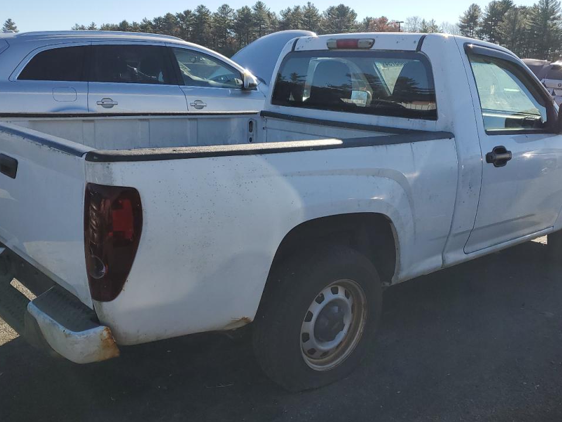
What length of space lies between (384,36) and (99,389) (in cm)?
294

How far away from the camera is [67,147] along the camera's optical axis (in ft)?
7.74

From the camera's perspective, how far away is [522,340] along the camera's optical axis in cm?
377

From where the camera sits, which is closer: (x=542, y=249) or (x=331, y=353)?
(x=331, y=353)

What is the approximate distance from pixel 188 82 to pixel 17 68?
1930 mm

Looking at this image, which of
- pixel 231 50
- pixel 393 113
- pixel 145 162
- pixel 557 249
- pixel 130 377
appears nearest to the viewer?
pixel 145 162

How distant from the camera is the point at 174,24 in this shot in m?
75.8

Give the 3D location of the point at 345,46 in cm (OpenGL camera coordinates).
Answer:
(47, 119, -416)

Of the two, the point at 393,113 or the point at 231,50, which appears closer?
the point at 393,113

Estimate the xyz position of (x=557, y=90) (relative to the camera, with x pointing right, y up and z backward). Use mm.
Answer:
(6681, 2901, -13687)

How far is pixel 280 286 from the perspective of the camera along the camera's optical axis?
277 centimetres

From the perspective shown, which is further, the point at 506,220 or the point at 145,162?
the point at 506,220

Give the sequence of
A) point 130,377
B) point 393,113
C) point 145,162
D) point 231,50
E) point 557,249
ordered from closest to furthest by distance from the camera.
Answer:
point 145,162
point 130,377
point 393,113
point 557,249
point 231,50

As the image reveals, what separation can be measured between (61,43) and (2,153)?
387 cm

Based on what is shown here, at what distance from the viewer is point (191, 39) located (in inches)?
2863

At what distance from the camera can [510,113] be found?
403 centimetres

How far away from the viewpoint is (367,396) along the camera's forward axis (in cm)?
307

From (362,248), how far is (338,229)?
15.1 inches

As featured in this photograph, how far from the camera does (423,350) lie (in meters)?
3.60

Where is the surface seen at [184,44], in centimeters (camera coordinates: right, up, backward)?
(-119, 206, -713)

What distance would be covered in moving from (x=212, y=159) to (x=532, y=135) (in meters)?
2.73

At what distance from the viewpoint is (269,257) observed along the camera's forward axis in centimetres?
261

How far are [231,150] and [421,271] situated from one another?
5.40 feet
